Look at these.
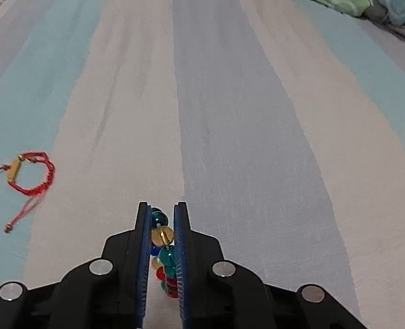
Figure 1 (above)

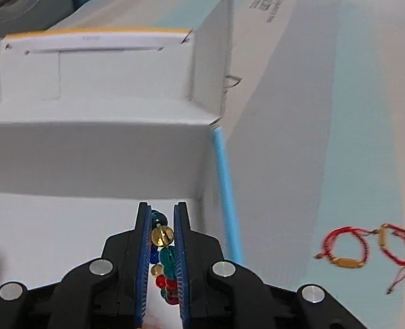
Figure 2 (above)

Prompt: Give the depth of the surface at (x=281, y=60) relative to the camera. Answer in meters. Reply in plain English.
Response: In this image, the depth of the surface at (x=281, y=60) is roughly 0.582 m.

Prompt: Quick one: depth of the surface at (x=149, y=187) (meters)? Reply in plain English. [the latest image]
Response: Looking through the camera, the surface at (x=149, y=187) is about 0.312 m away.

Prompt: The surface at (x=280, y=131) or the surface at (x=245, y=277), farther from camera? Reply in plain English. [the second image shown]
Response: Of the surface at (x=280, y=131) and the surface at (x=245, y=277), the camera is farther from the surface at (x=280, y=131).

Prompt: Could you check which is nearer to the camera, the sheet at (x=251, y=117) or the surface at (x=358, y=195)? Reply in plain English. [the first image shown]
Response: In the comparison between the sheet at (x=251, y=117) and the surface at (x=358, y=195), the closer to the camera is the surface at (x=358, y=195).

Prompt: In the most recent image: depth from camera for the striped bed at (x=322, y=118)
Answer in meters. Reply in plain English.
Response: The distance from the camera to the striped bed at (x=322, y=118) comes out to 0.468 m.

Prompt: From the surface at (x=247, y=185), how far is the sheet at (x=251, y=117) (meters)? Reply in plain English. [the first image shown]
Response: The direct distance between the surface at (x=247, y=185) and the sheet at (x=251, y=117) works out to 0.098 m.

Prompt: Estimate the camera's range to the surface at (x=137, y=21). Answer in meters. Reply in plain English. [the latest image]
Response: Relative to the camera, the surface at (x=137, y=21) sits at a depth of 0.643 m.

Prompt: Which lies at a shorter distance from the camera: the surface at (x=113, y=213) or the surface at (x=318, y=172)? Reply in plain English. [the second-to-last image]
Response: Of the surface at (x=113, y=213) and the surface at (x=318, y=172), the shallower in depth is the surface at (x=113, y=213).

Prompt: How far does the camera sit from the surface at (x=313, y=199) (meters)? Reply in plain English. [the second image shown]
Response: The estimated depth of the surface at (x=313, y=199) from the camera is 0.353 m.

